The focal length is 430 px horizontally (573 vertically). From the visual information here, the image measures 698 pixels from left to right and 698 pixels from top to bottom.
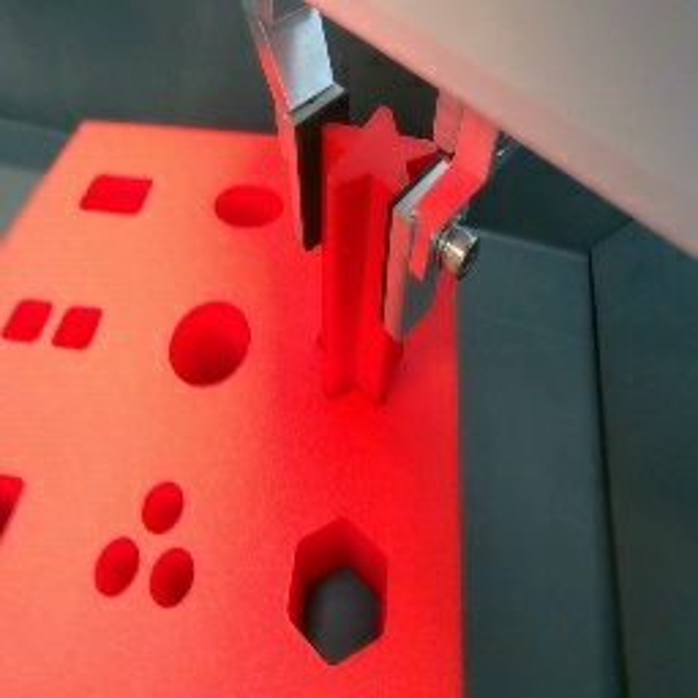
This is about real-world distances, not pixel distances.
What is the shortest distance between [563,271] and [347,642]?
217 millimetres

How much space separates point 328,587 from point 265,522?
0.169 ft

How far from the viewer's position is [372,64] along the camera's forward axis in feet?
0.873

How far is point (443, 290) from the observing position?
7.98 inches

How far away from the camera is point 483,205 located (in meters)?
0.288

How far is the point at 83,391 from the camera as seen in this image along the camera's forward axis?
17.6 cm

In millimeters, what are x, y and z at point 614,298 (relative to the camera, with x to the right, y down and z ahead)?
(160, -22, 246)

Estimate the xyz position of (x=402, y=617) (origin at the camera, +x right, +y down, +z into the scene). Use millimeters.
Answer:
(20, 66, 139)

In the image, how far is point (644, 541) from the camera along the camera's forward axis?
18.2 centimetres

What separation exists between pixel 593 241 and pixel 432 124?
0.121 meters

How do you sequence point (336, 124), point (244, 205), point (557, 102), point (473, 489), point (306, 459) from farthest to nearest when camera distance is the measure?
point (244, 205) > point (473, 489) > point (306, 459) > point (336, 124) > point (557, 102)

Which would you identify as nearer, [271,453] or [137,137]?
[271,453]

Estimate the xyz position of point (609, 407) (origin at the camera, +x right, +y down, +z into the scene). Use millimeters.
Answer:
(140, 23, 221)

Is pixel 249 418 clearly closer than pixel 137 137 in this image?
Yes

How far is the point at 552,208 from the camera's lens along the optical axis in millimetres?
275

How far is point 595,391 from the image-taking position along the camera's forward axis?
23.6 cm

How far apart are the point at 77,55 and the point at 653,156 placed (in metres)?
0.378

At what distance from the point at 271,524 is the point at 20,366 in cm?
12.5

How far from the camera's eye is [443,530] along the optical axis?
5.96 inches

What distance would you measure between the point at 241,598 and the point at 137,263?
0.135m

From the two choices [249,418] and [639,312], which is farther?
[639,312]

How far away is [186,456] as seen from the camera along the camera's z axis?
0.164m

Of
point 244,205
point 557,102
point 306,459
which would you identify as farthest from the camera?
point 244,205
